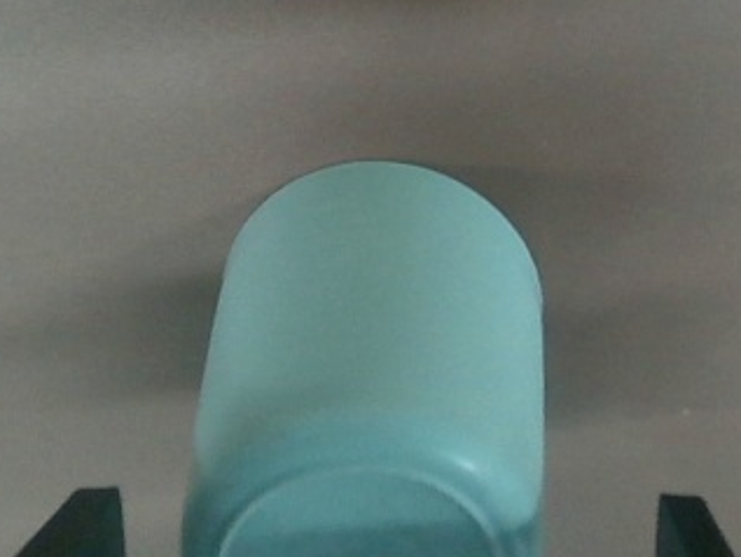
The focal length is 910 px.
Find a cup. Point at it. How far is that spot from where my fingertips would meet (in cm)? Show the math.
Where the fingertips would meet: pixel (399, 516), depth ≈ 16.4 cm
Cup: pixel (363, 516), depth ≈ 13.2 cm
Forward = object depth - fingertip depth = 13.2 - 16.4 = -3.2 cm
Right of the fingertips ≈ -0.3 cm
Down from the fingertips ≈ -1.1 cm
Total distance = √(forward² + right² + down²) = √((-3.2)² + (-0.3)² + (-1.1)²) = 3.4 cm
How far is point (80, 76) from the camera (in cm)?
19.2
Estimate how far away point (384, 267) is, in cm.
16.7
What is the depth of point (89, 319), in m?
0.212
